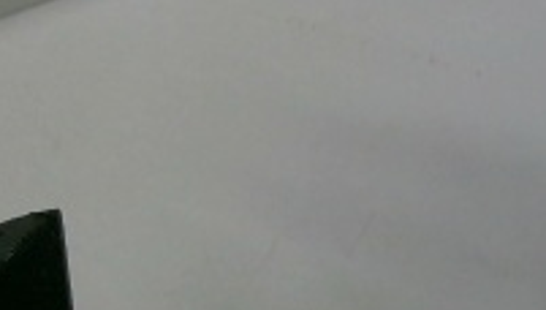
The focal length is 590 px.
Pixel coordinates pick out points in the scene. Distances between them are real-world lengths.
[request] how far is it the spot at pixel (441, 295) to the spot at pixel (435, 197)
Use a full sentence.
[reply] The segment joining the spot at pixel (441, 295) and the spot at pixel (435, 197) has a length of 2.8 centimetres.
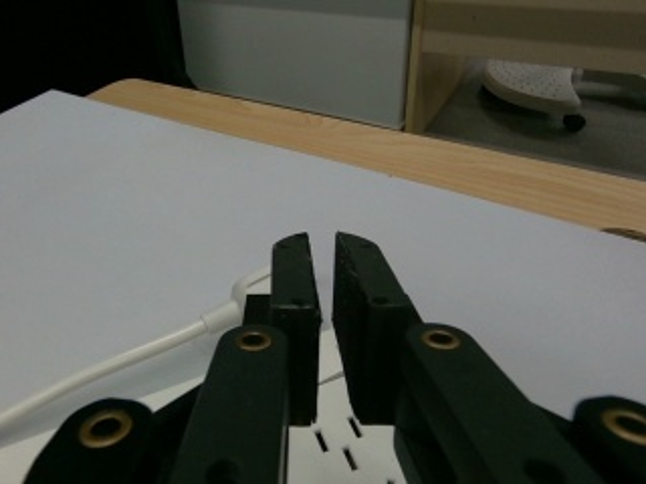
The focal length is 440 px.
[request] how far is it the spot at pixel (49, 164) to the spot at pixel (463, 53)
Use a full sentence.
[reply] The segment joining the spot at pixel (49, 164) and the spot at pixel (463, 53) has a length of 122.2 centimetres.
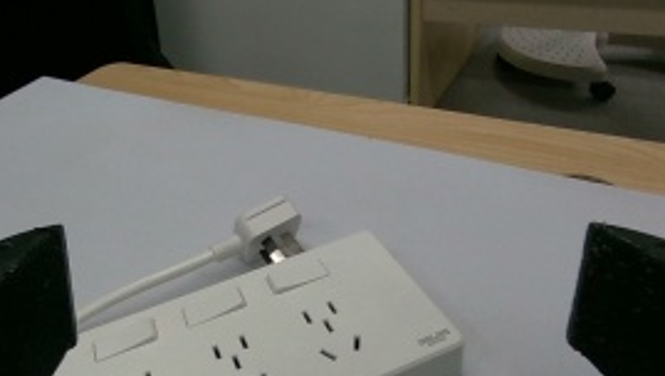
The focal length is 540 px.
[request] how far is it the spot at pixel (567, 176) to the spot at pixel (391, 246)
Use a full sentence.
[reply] The segment joining the spot at pixel (567, 176) and the spot at pixel (391, 246) has a length of 15.9 centimetres.
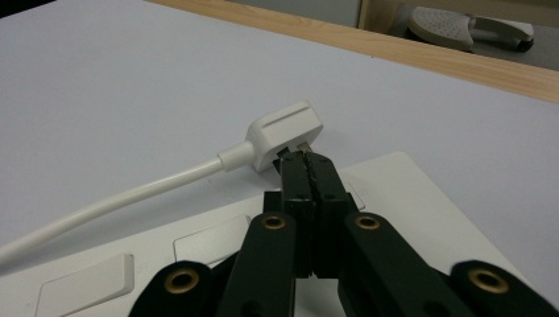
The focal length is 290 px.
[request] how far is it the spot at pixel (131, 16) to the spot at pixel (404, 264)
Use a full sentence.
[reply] The segment joining the spot at pixel (131, 16) and the spot at pixel (404, 264) has a length of 38.7 centimetres.
